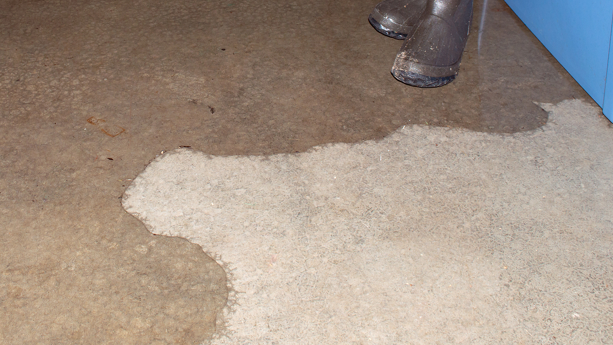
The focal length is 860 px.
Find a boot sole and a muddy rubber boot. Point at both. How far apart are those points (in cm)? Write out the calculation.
Boot sole: pixel (422, 79), depth: about 172.0 cm
Muddy rubber boot: pixel (445, 16), depth: about 177.5 cm
Offset in the image plane: about 14.3 cm
Depth offset = 177.5 - 172.0 = 5.5 cm
Total distance = sqrt(offset in the image plane^2 + depth offset^2) = sqrt(14.3^2 + 5.5^2) = 15.3 cm
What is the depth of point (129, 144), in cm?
158.6
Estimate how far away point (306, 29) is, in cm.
193.4
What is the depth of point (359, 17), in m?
1.99
